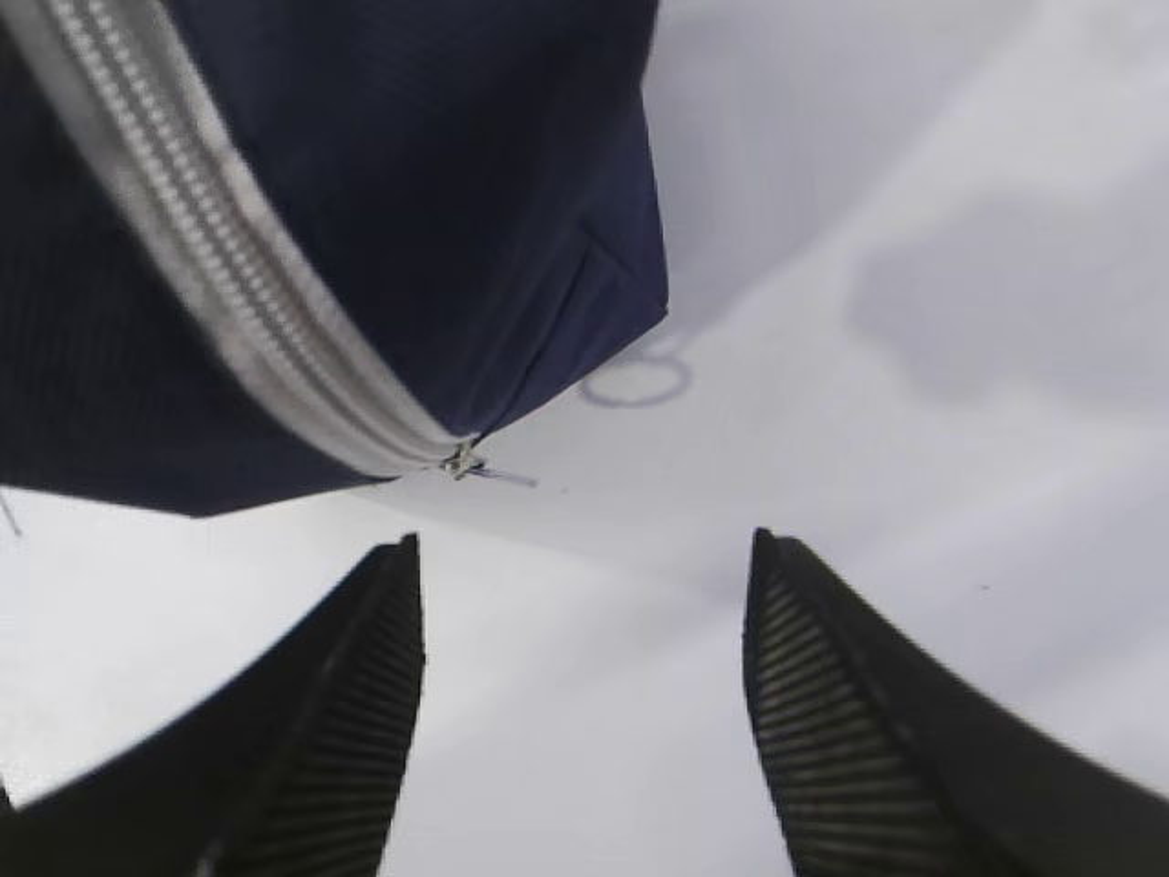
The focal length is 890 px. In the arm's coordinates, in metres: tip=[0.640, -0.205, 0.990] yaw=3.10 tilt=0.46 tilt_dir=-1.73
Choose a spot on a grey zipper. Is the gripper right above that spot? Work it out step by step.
Grey zipper: at (152, 136)
Going straight down, the gripper lands at: (538, 497)
Gap right in the picture: about -0.045 m
Gap up in the picture: about 0.052 m
Picture right, in the arm's axes = (cos(yaw), sin(yaw)) = (cos(3.10), sin(3.10)) = (-0.999, 0.042)
Picture up, in the arm's axes = (-sin(yaw), cos(yaw)) = (-0.042, -0.999)
Move = gap right * picture right + gap up * picture up = -0.045 * (-0.999, 0.042) + 0.052 * (-0.042, -0.999) = (0.043, -0.054) m
Target = tip + move = (0.640, -0.205) + (0.043, -0.054) = (0.683, -0.259) m
Distance to move = sqrt(0.043^2 + (-0.054)^2) = 0.069 m
Lined up (within 0.02 m)? 0.069 >= 0.02, so no
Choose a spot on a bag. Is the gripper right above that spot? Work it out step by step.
Bag: at (318, 238)
Going straight down, the gripper lands at: (538, 497)
Gap right in the picture: about -0.031 m
Gap up in the picture: about 0.044 m
Picture right, in the arm's axes = (cos(yaw), sin(yaw)) = (cos(3.10), sin(3.10)) = (-0.999, 0.042)
Picture up, in the arm's axes = (-sin(yaw), cos(yaw)) = (-0.042, -0.999)
Move = gap right * picture right + gap up * picture up = -0.031 * (-0.999, 0.042) + 0.044 * (-0.042, -0.999) = (0.029, -0.045) m
Target = tip + move = (0.640, -0.205) + (0.029, -0.045) = (0.669, -0.250) m
Distance to move = sqrt(0.029^2 + (-0.045)^2) = 0.054 m
Lined up (within 0.02 m)? 0.054 >= 0.02, so no
